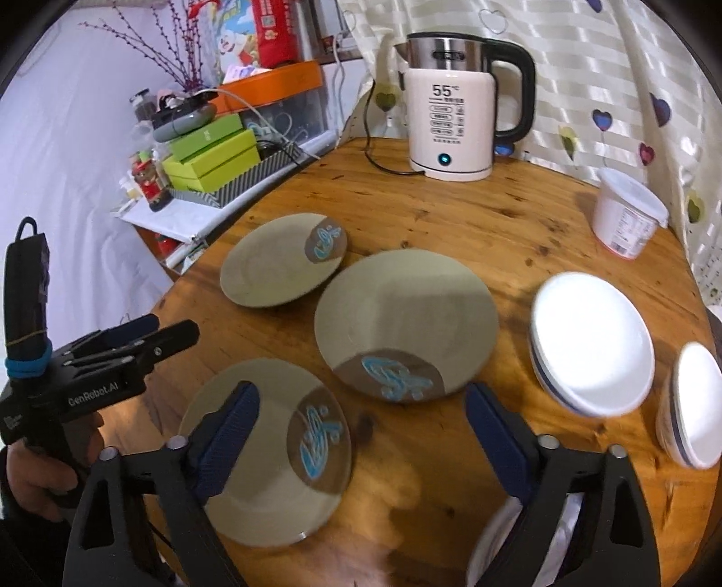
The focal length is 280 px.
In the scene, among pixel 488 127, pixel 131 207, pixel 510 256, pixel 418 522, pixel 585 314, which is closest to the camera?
pixel 418 522

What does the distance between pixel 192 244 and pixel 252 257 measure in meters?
0.21

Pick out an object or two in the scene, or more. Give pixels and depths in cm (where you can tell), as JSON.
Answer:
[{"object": "large white bowl", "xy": [591, 339], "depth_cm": 16.2}, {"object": "small white bowl", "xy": [695, 402]}, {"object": "round wooden table", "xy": [519, 226], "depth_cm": 30.0}]

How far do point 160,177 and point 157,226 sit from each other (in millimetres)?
175

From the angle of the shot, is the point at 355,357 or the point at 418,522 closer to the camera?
the point at 418,522

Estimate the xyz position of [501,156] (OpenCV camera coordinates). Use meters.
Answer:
(0.278, -0.297, 0.440)

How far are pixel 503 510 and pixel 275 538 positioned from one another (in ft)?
0.47

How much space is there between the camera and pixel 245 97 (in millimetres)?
440

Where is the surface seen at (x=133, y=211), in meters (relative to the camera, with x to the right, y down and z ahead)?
(-0.729, -0.305, 0.631)

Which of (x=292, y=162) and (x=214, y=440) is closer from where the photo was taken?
(x=214, y=440)

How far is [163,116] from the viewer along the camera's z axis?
36.5 cm

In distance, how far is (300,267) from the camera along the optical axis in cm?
29.2

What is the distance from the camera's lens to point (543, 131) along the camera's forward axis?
35.8 centimetres

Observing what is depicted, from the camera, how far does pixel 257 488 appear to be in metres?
0.16

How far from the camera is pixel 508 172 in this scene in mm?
395

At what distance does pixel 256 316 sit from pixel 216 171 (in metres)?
0.36

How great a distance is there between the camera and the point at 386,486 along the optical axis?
15.9 cm

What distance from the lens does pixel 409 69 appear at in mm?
288
